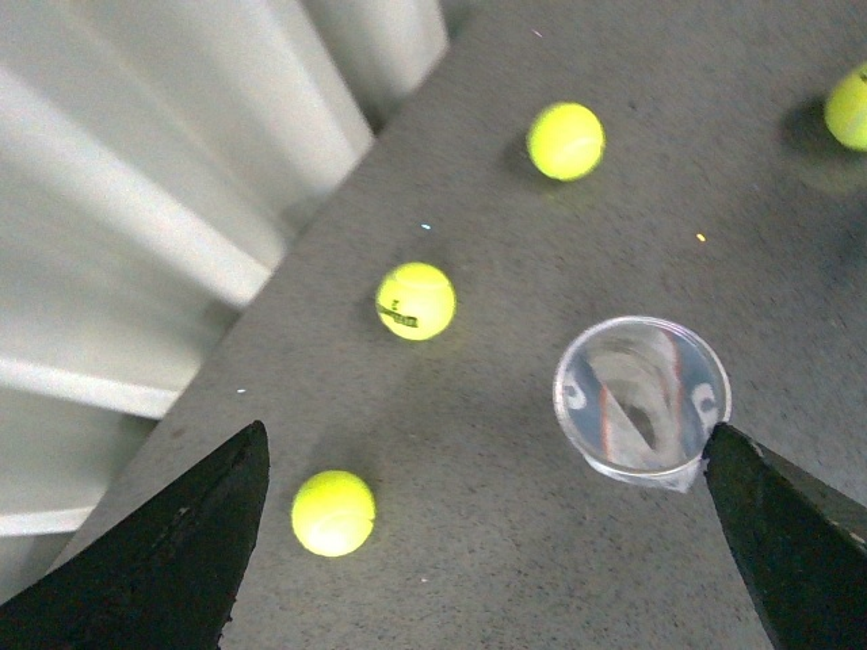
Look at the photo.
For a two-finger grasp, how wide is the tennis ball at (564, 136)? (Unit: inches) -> 2.6 inches
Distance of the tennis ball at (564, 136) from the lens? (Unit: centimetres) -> 48.1 centimetres
